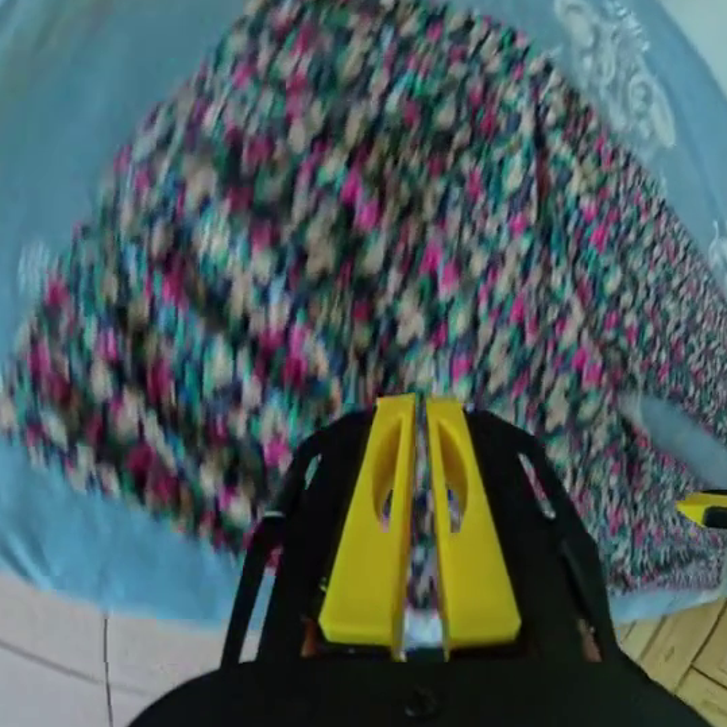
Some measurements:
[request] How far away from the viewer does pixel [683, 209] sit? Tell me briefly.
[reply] Pixel [683, 209] sits about 16.0 inches away.
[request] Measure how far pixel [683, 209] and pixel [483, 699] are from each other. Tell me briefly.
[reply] Around 25.5 inches.
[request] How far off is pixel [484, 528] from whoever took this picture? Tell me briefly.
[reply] The depth is 2.9 inches.
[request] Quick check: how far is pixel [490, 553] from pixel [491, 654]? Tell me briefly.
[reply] About 0.8 inches, straight-line.
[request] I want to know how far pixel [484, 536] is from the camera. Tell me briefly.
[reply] Somewhere near 2.8 inches.
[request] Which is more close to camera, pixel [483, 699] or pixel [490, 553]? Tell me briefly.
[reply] Pixel [483, 699] is the nearer one.
